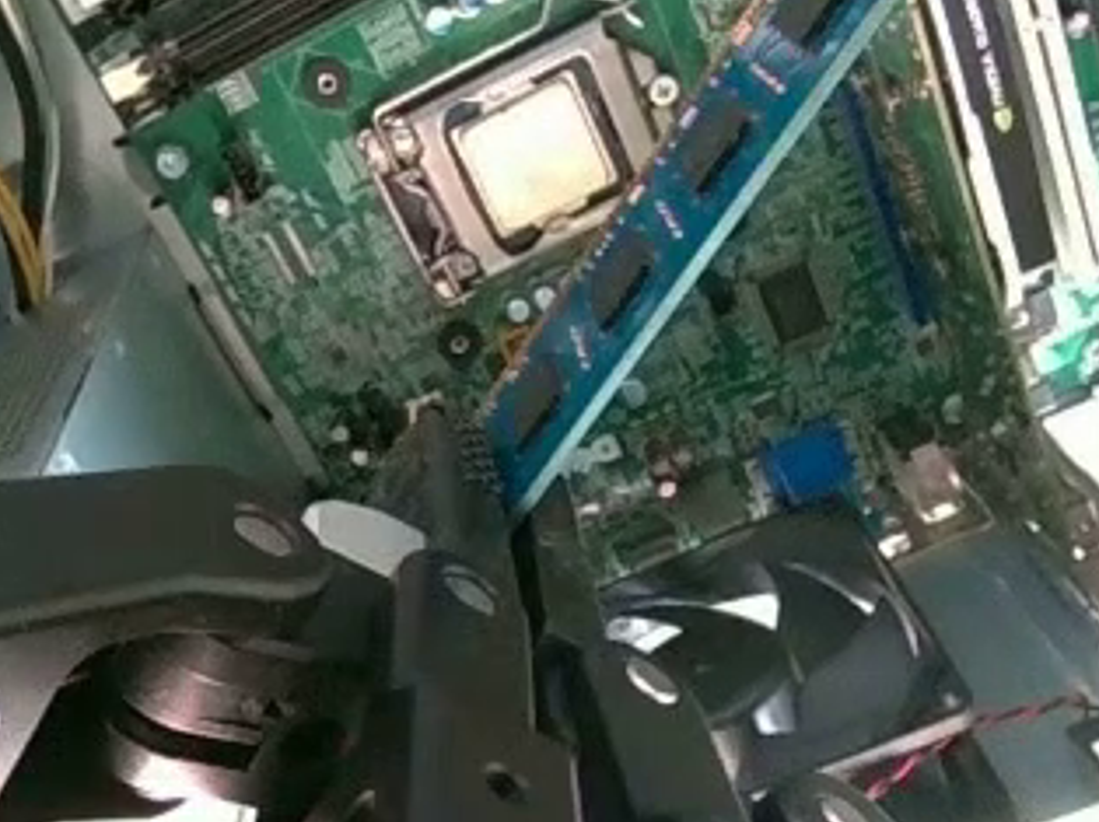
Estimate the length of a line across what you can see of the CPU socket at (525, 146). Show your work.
True span ≈ 6.8 cm
Edge pixels: (395, 215), (646, 83)
Span in the image = sqrt((646 - 395)^2 + (215 - 83)^2) = 284 px
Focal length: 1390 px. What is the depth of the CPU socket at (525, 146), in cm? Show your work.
Distance = focal length * true span / span in the image = 1390 * 6.8 / 284 = 33.3 cm
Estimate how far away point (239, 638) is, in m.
0.114
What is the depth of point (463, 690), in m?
0.106
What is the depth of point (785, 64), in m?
0.152
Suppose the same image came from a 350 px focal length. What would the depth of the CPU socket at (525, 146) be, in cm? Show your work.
Distance = focal length * true span / span in the image = 350 * 6.8 / 284 = 8.4 cm
